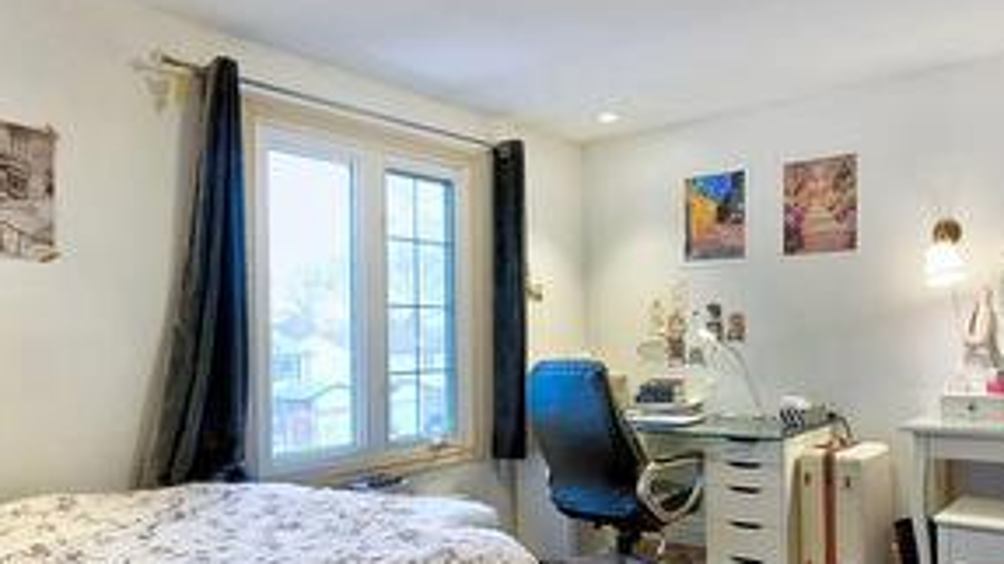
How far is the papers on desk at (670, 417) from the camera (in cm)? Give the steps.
Endpoints: (627, 417), (705, 418)
Physical span: about 38.1 cm
Span in pixels = sqrt((705 - 627)^2 + (418 - 417)^2) = 78 px
Focal length: about 800 px
Distance from the camera = focal length * physical span / span in pixels = 800 * 38.1 / 78 = 390.8 cm
